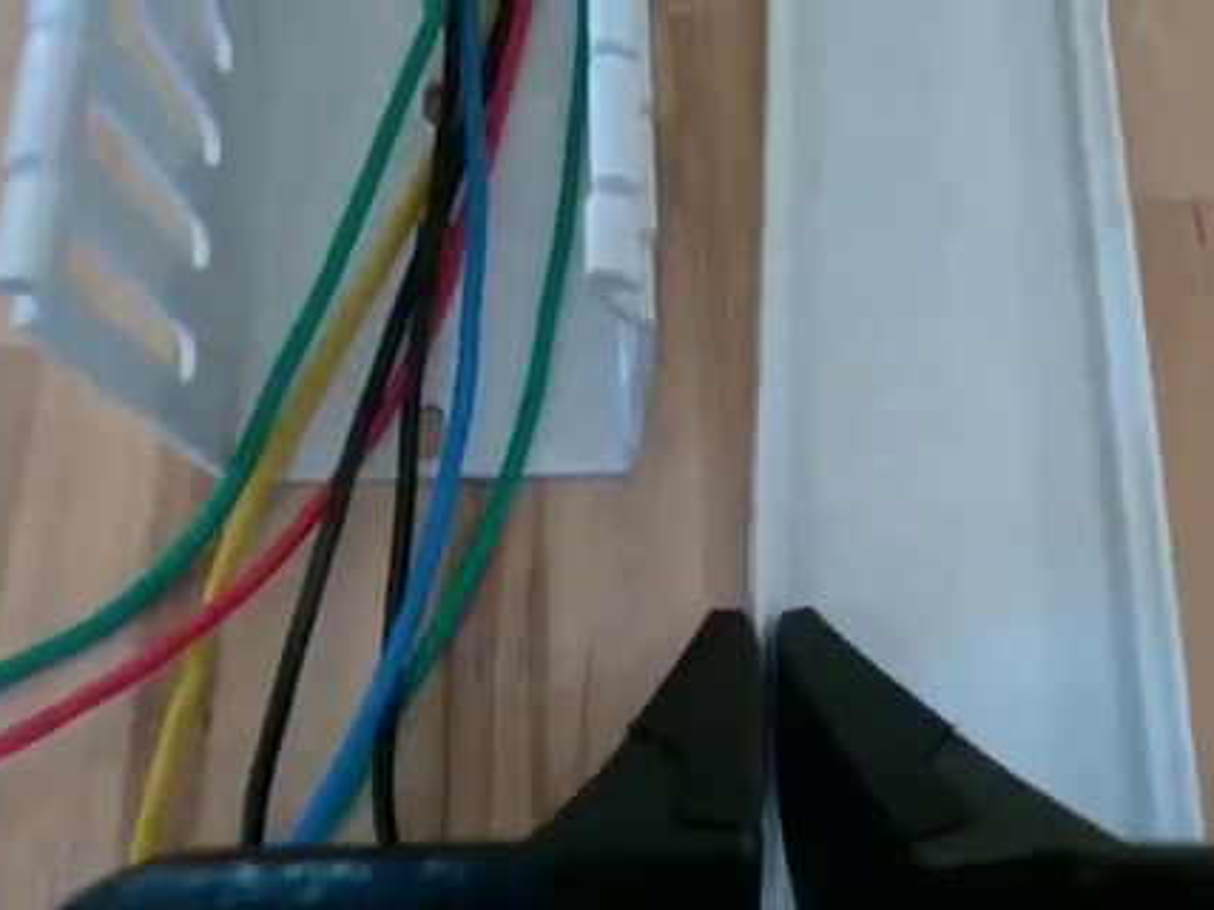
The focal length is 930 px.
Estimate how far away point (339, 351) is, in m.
0.123
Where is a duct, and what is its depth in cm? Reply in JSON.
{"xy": [763, 541], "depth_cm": 11.3}
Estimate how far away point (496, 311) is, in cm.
12.6
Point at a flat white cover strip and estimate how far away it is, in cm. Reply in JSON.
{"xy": [945, 427], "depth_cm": 11.5}
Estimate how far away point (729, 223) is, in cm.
12.3
